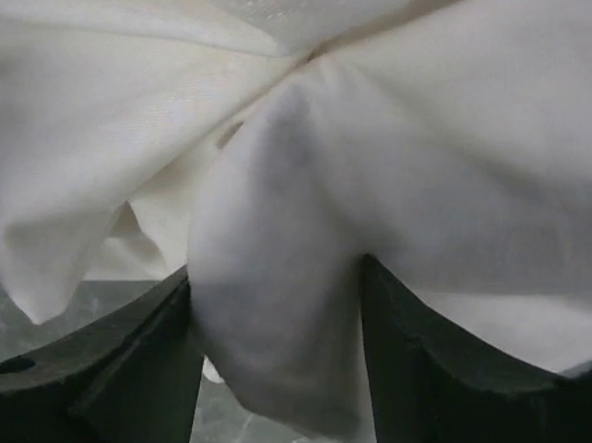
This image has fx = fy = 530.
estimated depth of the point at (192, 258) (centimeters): 12.1
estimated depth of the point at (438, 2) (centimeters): 10.8
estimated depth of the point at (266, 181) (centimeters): 11.7
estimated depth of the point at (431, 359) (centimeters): 7.8
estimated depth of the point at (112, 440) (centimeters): 7.6
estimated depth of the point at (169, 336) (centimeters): 10.4
